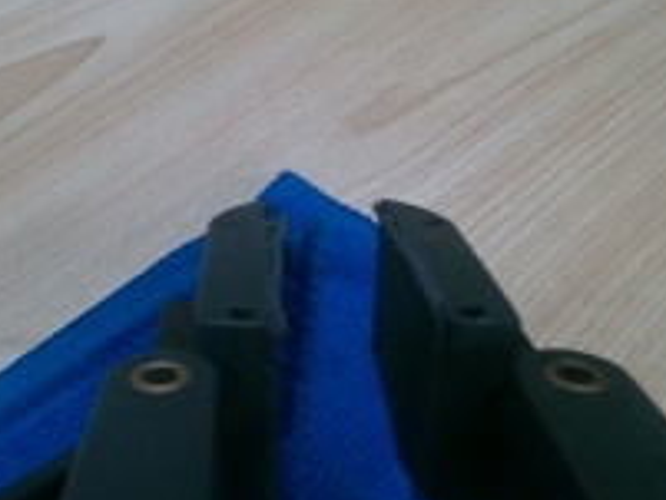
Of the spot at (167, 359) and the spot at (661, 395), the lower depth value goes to the spot at (167, 359).
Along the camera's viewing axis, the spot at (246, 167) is one hundred sixty millimetres out.
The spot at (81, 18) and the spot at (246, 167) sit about fifty-five millimetres from each other.
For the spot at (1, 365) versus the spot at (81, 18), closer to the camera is the spot at (1, 365).
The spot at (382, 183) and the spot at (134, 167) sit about fifty-seven millimetres from each other.
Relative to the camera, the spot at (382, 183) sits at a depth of one hundred sixty-nine millimetres.
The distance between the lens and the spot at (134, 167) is one hundred fifty-three millimetres.
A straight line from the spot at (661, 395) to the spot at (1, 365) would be one hundred thirty-seven millimetres long.
